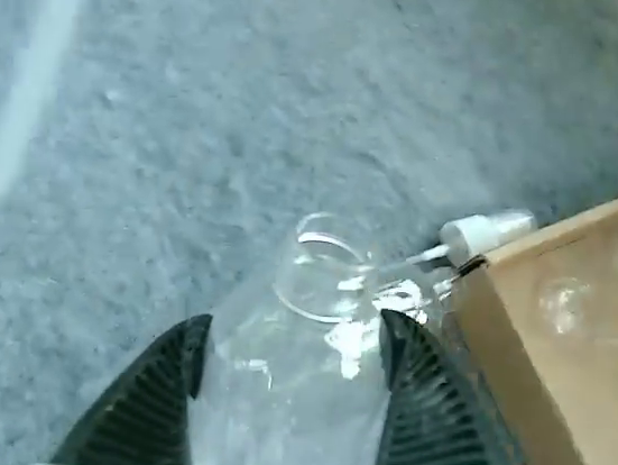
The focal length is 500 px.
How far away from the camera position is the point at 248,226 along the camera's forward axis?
22.4cm

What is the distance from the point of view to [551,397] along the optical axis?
185 millimetres

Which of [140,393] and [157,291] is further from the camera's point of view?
[157,291]

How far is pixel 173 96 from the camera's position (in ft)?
0.79

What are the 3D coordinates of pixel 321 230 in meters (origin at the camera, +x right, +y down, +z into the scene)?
(0.006, -0.001, 0.231)

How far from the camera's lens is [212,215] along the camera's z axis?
222 mm

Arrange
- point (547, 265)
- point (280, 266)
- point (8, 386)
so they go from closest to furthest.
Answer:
point (8, 386), point (280, 266), point (547, 265)

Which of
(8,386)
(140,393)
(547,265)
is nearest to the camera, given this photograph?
(140,393)

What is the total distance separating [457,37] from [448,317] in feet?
0.58

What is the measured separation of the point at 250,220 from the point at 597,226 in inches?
6.49

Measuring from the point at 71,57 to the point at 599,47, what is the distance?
0.32 metres

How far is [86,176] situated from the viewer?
21.5 centimetres

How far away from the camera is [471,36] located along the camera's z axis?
310 mm

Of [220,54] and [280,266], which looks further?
[220,54]

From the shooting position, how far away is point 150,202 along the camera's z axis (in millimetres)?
218

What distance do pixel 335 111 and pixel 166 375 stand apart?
0.629ft

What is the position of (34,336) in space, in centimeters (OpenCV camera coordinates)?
(-10.0, 3.8, 18.6)

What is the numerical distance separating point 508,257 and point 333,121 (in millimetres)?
110

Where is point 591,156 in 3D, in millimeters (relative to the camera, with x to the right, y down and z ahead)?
(164, -44, 294)

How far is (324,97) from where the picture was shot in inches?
10.38

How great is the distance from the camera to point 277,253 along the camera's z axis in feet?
0.73

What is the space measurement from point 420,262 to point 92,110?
16.4cm
